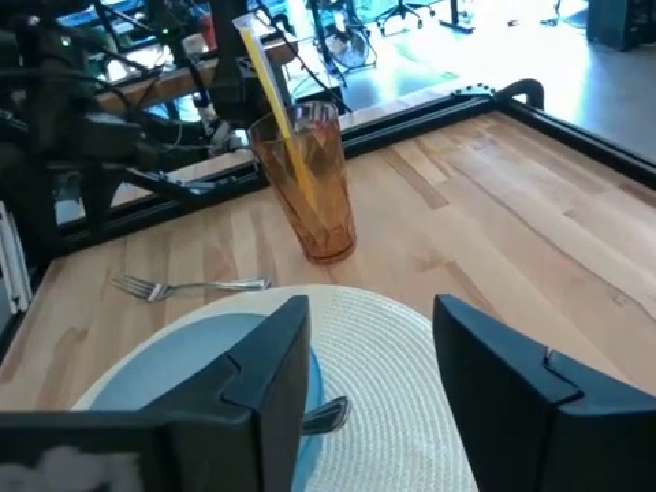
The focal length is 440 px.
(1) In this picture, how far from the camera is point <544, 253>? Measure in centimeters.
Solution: Approximately 42.4 centimetres.
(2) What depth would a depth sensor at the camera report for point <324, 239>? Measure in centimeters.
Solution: Approximately 47.3 centimetres.
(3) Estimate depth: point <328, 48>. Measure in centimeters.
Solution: Approximately 371.3 centimetres.
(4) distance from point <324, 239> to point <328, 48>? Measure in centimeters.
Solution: Approximately 363.6 centimetres.
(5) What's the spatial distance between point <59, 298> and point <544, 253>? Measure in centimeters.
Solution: Approximately 57.3 centimetres.
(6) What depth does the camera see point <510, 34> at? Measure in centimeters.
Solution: Approximately 360.2 centimetres.
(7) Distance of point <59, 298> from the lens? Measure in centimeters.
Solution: Approximately 57.1 centimetres.
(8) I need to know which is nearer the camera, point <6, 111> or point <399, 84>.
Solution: Point <6, 111>.
